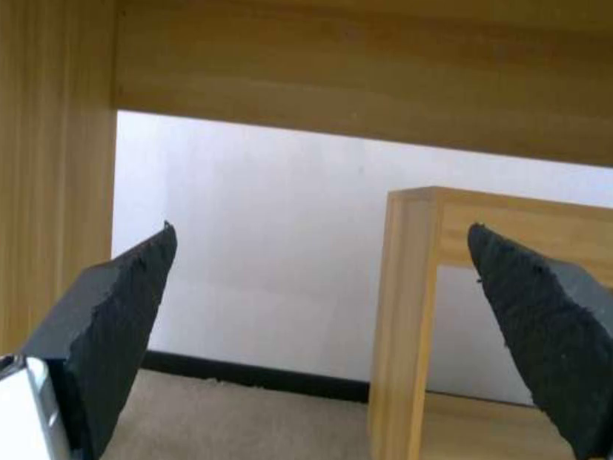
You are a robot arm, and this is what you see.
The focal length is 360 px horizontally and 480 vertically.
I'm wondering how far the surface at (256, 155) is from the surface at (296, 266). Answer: 27.7 centimeters
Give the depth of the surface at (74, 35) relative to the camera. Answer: 64.4 centimeters
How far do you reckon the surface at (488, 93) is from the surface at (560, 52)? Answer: 15.5 centimeters
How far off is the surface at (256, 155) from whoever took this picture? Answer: 107.7 centimeters
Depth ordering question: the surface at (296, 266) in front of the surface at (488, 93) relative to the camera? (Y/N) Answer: N
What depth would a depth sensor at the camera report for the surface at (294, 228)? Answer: 108.8 centimeters
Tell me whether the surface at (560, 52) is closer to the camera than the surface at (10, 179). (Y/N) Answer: N
